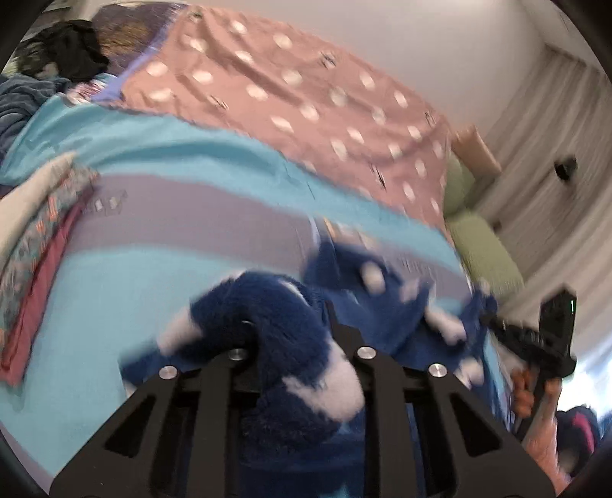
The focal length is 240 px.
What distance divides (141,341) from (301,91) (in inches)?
34.78

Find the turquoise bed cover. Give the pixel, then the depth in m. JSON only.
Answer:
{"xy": [134, 268], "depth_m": 0.178}

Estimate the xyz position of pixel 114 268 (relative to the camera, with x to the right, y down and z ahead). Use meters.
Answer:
(-0.181, 0.019, 0.172)

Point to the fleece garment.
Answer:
[375,306]

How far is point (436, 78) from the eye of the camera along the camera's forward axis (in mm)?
851

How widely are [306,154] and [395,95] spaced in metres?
0.666

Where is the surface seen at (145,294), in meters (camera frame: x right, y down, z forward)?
(-0.136, 0.039, 0.167)

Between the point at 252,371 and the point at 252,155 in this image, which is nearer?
the point at 252,371

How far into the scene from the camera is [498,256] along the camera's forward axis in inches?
34.83

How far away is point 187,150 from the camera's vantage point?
38.6 centimetres

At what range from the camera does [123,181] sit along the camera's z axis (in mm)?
261

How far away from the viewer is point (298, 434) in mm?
57

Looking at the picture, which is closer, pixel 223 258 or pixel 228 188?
pixel 223 258

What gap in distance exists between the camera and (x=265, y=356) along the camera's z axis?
0.071 m

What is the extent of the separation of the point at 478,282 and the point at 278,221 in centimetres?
103.8

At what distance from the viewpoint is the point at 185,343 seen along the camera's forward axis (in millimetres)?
94

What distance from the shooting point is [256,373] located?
0.074m

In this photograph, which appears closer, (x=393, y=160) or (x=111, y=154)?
(x=111, y=154)

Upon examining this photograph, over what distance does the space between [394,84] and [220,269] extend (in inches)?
44.43
